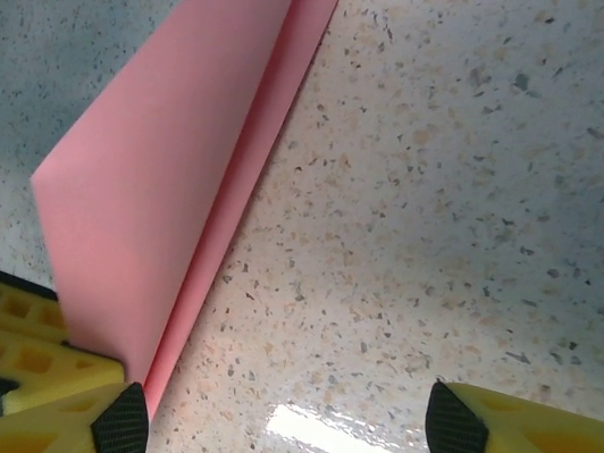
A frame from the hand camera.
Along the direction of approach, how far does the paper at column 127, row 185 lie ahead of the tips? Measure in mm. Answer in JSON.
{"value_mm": 50}
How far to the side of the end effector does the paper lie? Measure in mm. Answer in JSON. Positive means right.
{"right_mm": -44}
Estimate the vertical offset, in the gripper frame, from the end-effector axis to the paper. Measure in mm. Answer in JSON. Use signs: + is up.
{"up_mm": 31}
